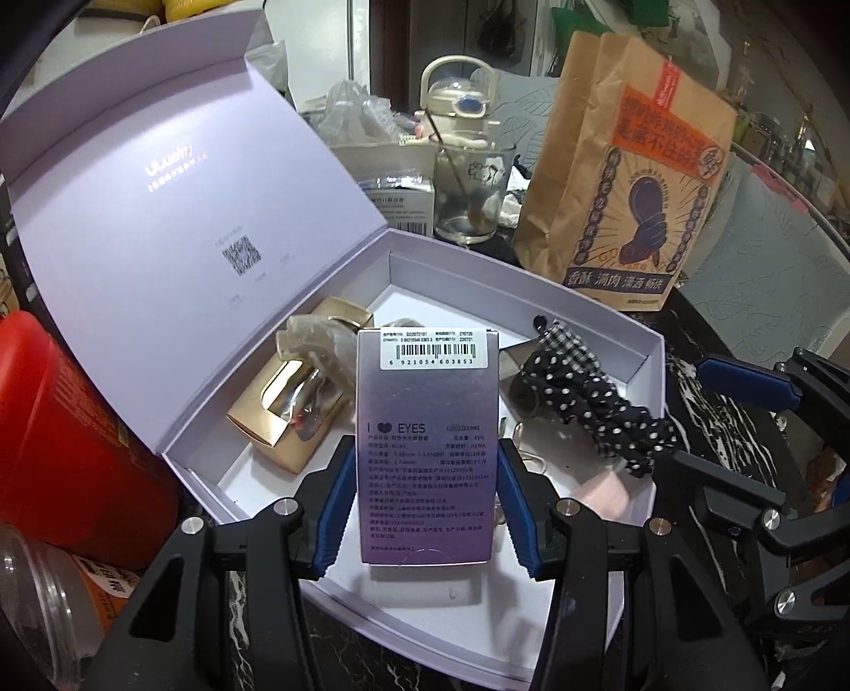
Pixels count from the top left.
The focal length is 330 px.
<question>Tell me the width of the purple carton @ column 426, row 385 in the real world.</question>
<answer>The purple carton @ column 426, row 385 is roughly 5.0 centimeters across.</answer>
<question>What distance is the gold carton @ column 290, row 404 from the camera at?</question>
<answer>The gold carton @ column 290, row 404 sits 15.9 centimeters from the camera.</answer>
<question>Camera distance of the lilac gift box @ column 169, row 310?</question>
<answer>The depth at the lilac gift box @ column 169, row 310 is 13.2 centimeters.</answer>
